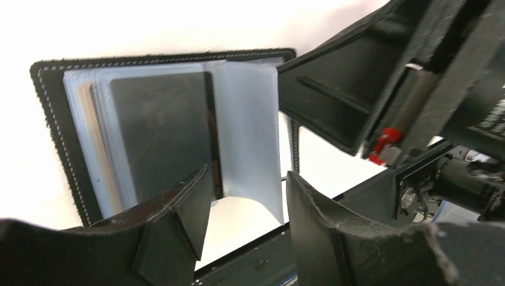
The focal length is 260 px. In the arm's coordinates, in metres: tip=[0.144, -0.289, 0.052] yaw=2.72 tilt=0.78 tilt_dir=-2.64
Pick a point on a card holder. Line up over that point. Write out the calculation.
Card holder: at (47, 71)
Where the gripper would land: (227, 160)
Offset right in the image: about -0.088 m
Offset up in the image: about 0.058 m
Image right, in the arm's axes = (cos(yaw), sin(yaw)) = (cos(2.72), sin(2.72)) = (-0.912, 0.409)
Image up, in the arm's axes = (-sin(yaw), cos(yaw)) = (-0.409, -0.912)
Move = offset right * image right + offset up * image up = -0.088 * (-0.912, 0.409) + 0.058 * (-0.409, -0.912) = (0.057, -0.089) m
New position = tip + move = (0.144, -0.289) + (0.057, -0.089) = (0.201, -0.378) m
Length of the move = sqrt(0.057^2 + (-0.089)^2) = 0.106 m
Lined up before the move (within 0.02 m)? 0.106 >= 0.02, so no
